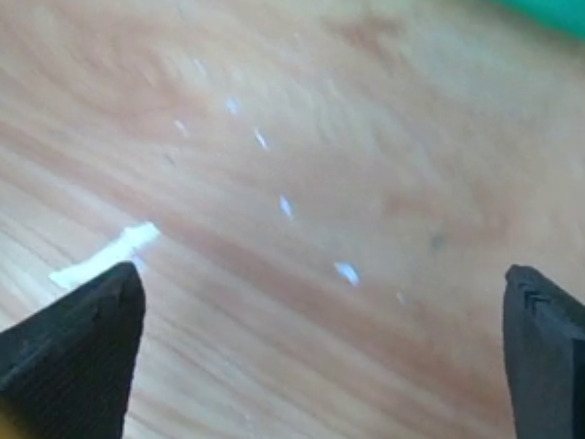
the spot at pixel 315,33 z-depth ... 0.246 m
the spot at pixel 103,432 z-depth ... 0.128 m
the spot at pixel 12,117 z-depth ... 0.266 m
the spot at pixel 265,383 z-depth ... 0.229 m
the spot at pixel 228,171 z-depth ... 0.244 m
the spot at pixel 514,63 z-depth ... 0.229 m
